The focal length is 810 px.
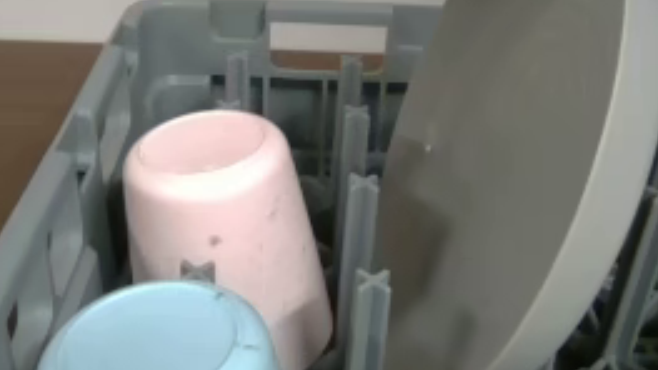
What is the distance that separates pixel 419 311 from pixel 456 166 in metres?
0.062

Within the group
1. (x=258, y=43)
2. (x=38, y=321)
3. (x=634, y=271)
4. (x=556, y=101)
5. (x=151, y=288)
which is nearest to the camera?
(x=151, y=288)

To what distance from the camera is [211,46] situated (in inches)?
16.78

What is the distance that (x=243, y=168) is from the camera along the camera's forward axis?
0.269 metres

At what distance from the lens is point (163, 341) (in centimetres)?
19.8

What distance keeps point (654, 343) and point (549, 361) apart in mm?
118

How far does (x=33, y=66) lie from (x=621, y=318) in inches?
17.16

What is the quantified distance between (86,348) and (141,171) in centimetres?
8.3

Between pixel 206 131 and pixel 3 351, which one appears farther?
pixel 206 131

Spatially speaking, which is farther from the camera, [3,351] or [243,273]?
[243,273]

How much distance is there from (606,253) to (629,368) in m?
0.138

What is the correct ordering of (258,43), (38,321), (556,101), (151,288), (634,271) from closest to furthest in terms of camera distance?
(151,288) → (38,321) → (556,101) → (634,271) → (258,43)

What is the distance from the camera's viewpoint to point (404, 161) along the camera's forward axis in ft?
1.224

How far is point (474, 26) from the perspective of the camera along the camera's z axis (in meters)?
0.337

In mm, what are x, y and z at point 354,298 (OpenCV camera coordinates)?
(7, 34, 248)

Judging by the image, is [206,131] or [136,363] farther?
[206,131]

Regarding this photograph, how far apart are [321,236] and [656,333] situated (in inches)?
6.14

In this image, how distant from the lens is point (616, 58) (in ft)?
0.655

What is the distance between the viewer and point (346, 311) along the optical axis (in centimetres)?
32.0

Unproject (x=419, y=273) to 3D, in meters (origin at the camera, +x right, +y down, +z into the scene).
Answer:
(0.037, 0.037, 0.344)

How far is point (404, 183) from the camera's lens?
1.211 ft

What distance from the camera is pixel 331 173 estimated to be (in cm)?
43.8

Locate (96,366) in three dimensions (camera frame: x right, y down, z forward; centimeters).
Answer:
(-5.5, 4.3, 19.2)
